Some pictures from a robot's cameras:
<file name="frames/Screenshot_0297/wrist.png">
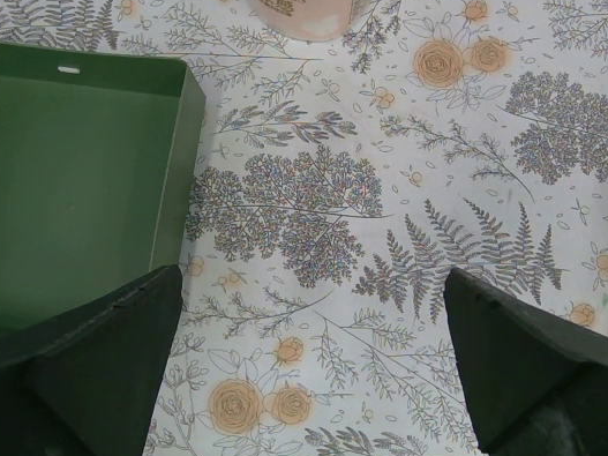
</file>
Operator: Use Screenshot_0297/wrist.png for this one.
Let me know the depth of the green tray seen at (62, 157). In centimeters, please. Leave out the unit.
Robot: 34.5
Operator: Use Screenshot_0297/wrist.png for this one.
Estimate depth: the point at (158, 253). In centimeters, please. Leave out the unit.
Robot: 29.1
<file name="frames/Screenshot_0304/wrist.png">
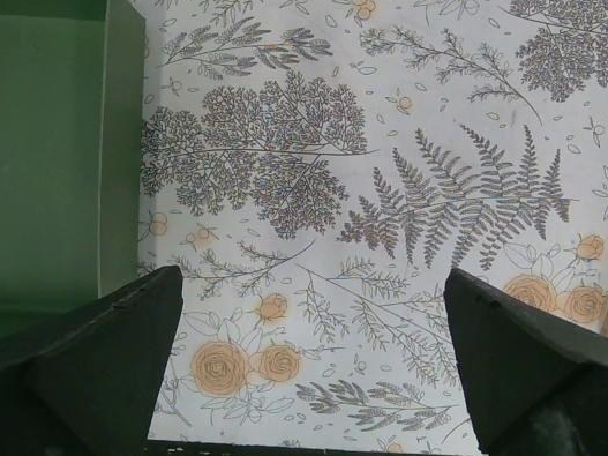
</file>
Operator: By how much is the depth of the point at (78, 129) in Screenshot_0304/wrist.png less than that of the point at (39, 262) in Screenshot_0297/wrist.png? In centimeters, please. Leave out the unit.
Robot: 4.7
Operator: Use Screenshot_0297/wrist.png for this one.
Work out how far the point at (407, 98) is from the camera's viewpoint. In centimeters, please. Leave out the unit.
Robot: 34.5
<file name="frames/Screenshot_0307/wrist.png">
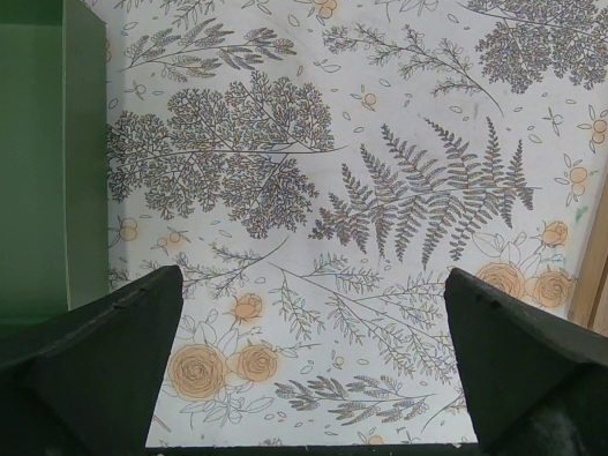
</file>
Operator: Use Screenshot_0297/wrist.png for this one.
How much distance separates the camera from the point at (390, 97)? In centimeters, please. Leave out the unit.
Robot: 34.6
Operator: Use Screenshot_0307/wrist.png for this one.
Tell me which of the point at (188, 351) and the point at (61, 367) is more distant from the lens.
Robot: point at (188, 351)
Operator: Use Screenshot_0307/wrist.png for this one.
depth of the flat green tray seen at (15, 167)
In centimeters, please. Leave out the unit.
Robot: 28.7
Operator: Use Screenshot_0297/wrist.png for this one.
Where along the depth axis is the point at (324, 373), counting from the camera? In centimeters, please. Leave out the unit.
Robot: 32.9
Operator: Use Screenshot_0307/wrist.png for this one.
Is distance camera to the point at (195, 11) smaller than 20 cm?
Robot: Nope.
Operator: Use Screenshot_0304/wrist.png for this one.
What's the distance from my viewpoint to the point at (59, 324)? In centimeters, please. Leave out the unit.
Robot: 9.5
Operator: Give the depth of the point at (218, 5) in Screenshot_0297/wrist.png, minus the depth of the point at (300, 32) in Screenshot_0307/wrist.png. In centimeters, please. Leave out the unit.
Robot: 6.9
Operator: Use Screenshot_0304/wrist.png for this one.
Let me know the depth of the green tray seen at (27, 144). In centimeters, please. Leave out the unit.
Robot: 29.3
